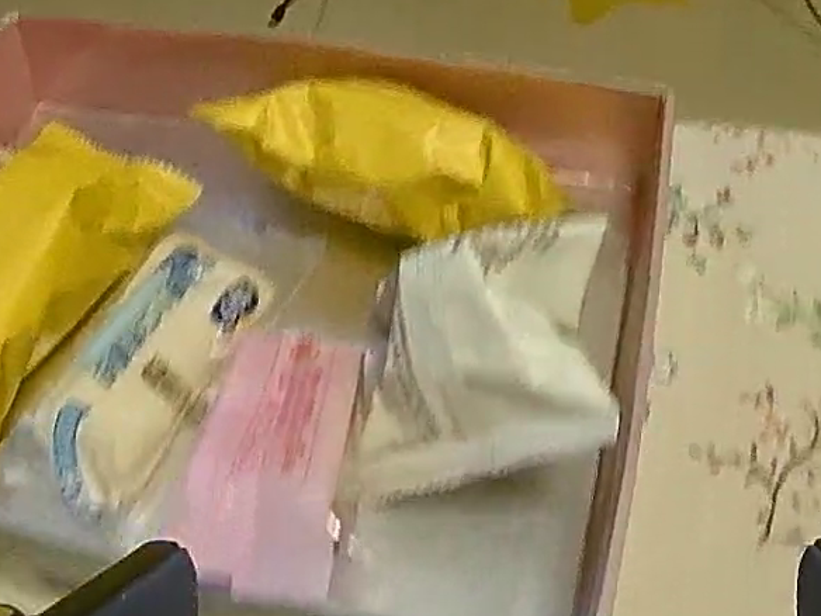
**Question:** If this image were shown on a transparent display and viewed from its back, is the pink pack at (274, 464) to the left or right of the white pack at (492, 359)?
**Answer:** right

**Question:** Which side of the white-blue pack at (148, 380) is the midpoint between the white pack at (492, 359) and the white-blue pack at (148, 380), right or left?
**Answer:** right

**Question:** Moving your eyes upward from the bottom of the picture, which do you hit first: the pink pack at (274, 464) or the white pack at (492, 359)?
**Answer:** the pink pack

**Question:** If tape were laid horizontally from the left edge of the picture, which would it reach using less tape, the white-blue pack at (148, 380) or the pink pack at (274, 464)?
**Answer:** the white-blue pack

